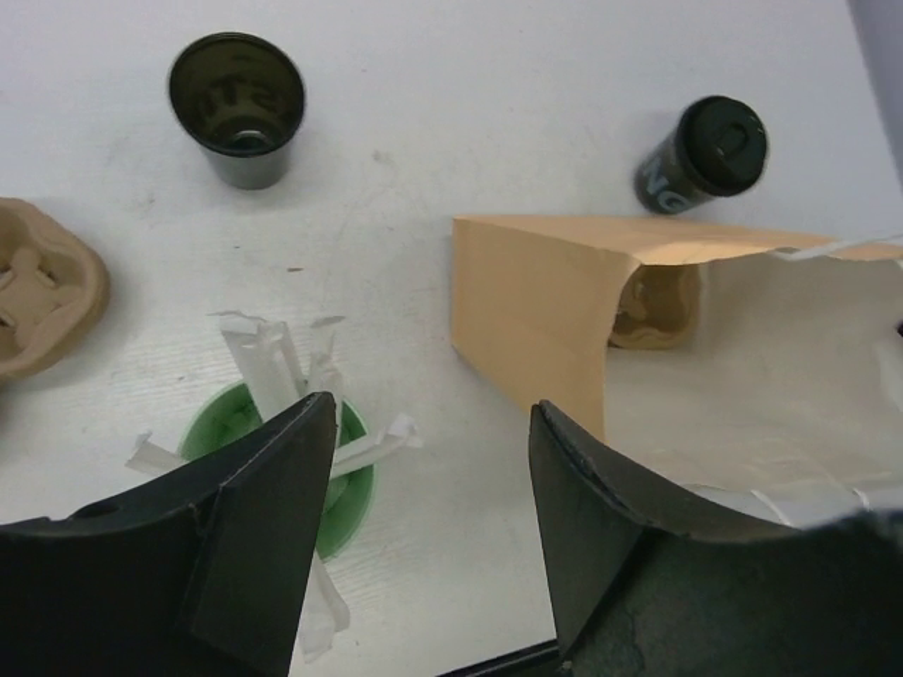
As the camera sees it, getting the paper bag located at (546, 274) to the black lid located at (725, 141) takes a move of 18.2 centimetres right, 13.4 centimetres up and 16.6 centimetres forward.
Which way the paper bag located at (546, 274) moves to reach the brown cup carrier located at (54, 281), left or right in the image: left.
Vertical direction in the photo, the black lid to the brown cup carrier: down.
